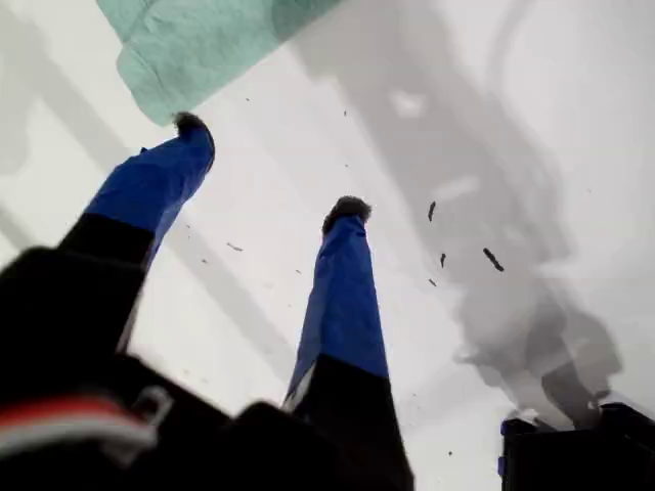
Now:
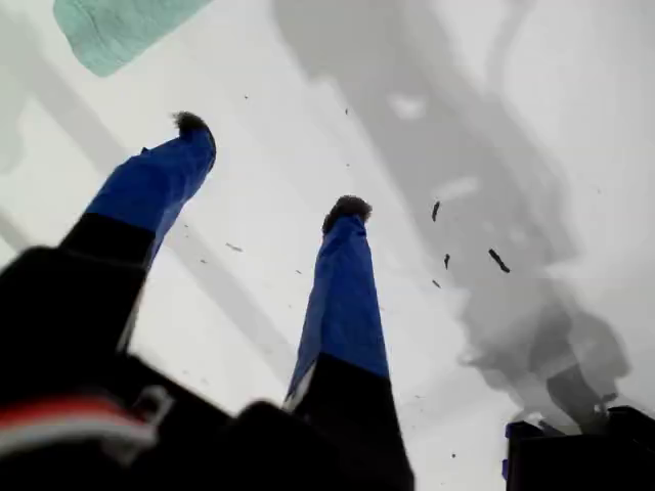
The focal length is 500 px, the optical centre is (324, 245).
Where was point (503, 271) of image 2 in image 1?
[497, 270]
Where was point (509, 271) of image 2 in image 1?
[503, 270]
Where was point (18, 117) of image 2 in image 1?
[23, 118]
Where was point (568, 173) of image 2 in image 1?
[561, 174]
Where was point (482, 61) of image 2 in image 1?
[478, 66]
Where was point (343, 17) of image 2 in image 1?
[344, 23]
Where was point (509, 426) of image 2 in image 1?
[504, 423]
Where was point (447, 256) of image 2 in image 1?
[443, 255]
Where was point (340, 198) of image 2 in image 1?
[340, 199]
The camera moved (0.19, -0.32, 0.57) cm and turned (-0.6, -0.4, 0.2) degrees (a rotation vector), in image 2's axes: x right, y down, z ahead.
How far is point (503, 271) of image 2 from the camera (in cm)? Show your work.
Same point in image 1: (497, 270)
Lens distortion: small
Without the rotation = (497, 270) rotated by (0.6, 0.4, -0.2) degrees = (501, 264)
Parallax in y = 264 − 271 = -7 px, too small to triangulate
Depth ≈ 25.1 cm
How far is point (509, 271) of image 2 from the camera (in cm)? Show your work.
Same point in image 1: (503, 270)
Lens distortion: small
Without the rotation = (503, 270) rotated by (0.6, 0.4, -0.2) degrees = (507, 264)
Parallax in y = 264 − 271 = -7 px, too small to triangulate
Depth ≈ 25.0 cm
